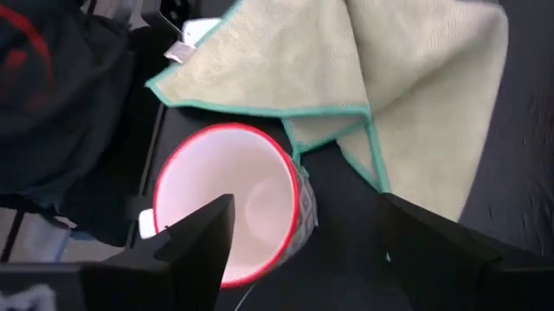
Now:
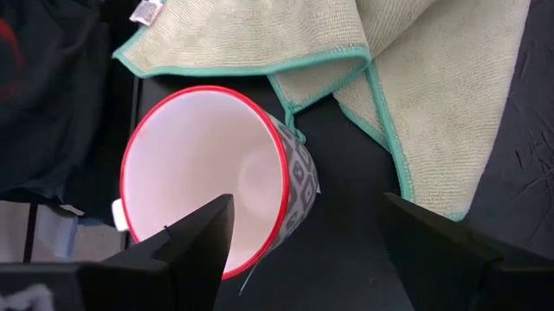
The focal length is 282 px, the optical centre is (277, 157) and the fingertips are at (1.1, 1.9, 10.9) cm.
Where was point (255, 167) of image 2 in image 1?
[264, 194]
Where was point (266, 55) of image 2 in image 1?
[282, 101]
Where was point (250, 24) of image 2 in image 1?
[272, 74]
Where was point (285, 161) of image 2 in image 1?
[297, 191]
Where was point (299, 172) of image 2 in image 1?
[305, 201]
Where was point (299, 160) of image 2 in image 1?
[306, 192]
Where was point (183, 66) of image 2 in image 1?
[208, 102]
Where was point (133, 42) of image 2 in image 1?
[165, 75]
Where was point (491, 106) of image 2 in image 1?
[468, 163]
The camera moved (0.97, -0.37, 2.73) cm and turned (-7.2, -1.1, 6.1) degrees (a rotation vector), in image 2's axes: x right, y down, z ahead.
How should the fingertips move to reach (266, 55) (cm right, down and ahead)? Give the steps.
Match in image 1: (282, 101)
Lens distortion: small
Corrected for the turn = (282, 101) rotated by (7.2, 1.1, -6.1) degrees = (280, 63)
Disparity in x = 280 − 266 = 14 px
Pixels from centre = 280 − 277 = 3 px
Depth = (focal length × move right − pixels from centre × move ahead) / disparity = (282 × 0.97 − 3 × 2.73) / 14 = (273.54 − 8.19) / 14 = 265.35 / 14 = 19.0 cm
Right of the camera = (x − centre x) × depth / focal length = (266 − 277) × 19.0 / 282 = -0.7 cm
Down from the camera = (y − centre y) × depth / focal length = (55 − 157) × 19.0 / 282 = -6.9 cm
Offset = (right, down, depth) − fingertips = (-0.7, -6.9, 19.0) − (1.1, 1.9, 10.9) = (-1.8, -8.8, 8.1) cm
Is that point where the fingertips would close? no
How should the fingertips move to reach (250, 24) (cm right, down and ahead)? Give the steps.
Match in image 1: (272, 74)
Lens distortion: small
Corrected for the turn = (272, 74) rotated by (7.2, 1.1, -6.1) degrees = (266, 35)
Disparity in x = 266 − 250 = 16 px
Pixels from centre = 266 − 277 = -11 px
Depth = (focal length × move right − pixels from centre × move ahead) / disparity = (282 × 0.97 − (-11) × 2.73) / 16 = (273.54 − (-30.03)) / 16 = 303.57 / 16 = 19.0 cm
Right of the camera ≈ -1.9 cm
Down from the camera ≈ -9.1 cm
Offset = (right, down, depth) − fingertips = (-1.9, -9.1, 19.0) − (1.1, 1.9, 10.9) = (-3.0, -11.0, 8.1) cm
Is that point where the fingertips would close? no
